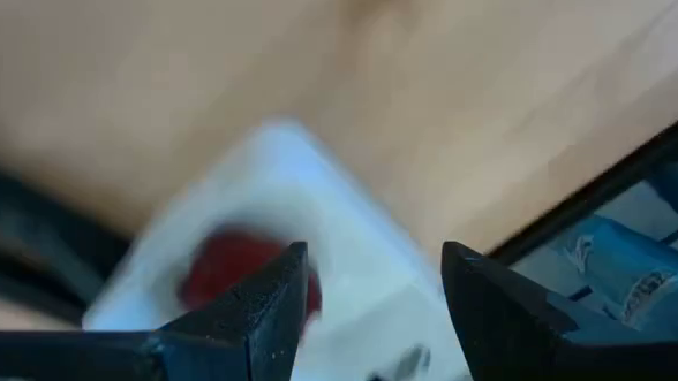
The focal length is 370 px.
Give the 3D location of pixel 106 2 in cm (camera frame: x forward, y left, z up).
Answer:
(18.1, 11.4, 9.2)

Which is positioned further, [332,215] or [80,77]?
[332,215]

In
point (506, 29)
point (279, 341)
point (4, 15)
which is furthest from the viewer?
point (506, 29)

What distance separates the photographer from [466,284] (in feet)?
0.288

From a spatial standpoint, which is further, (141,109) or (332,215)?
(332,215)

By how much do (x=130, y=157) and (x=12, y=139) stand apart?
0.196 ft

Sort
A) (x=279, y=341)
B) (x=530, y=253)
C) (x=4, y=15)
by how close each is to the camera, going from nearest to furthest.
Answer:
(x=279, y=341) → (x=4, y=15) → (x=530, y=253)

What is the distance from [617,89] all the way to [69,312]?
1.389 feet

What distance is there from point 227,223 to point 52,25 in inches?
5.43

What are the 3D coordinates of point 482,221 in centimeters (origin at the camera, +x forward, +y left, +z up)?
(32.0, -12.3, -2.7)

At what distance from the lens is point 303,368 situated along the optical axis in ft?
0.959

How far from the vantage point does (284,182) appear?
23.6 cm

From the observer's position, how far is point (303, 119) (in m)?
0.235

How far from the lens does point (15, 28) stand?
0.586 feet

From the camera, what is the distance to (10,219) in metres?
0.209

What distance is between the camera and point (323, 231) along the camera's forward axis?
0.257 metres

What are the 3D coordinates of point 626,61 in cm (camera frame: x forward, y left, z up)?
(26.0, -20.2, 9.1)

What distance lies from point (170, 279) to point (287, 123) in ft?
0.408

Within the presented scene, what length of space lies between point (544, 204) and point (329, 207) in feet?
0.665

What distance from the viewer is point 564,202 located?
331 millimetres

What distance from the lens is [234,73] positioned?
21.1 centimetres

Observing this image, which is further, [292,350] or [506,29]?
[506,29]

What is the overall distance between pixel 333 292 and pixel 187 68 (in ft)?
0.618
